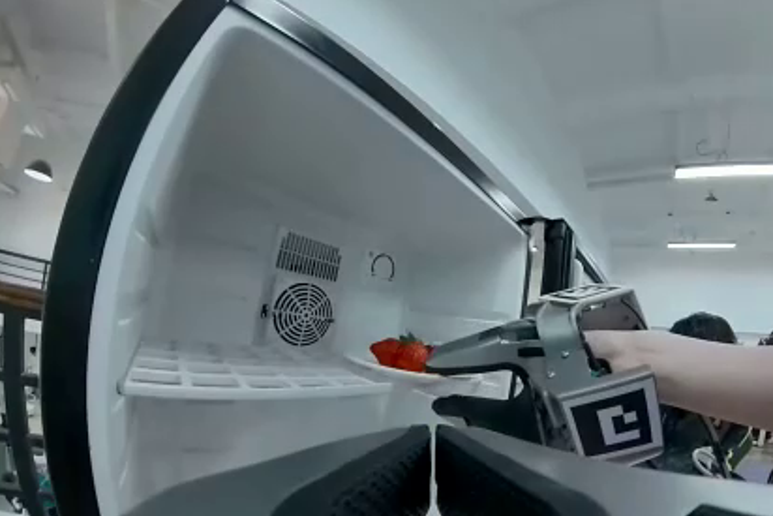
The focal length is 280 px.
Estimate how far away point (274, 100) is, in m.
0.153
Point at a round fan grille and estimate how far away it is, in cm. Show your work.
Pixel: (303, 312)
Endpoints: (272, 314), (333, 314)
Size in pixels = 333 − 272 = 61 px
Actual size ≈ 7.7 cm
Depth = focal length × actual size ÷ size in pixels = 280 × 7.7 ÷ 61 = 35.3 cm
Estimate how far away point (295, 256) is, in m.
0.337
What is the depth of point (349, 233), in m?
0.389
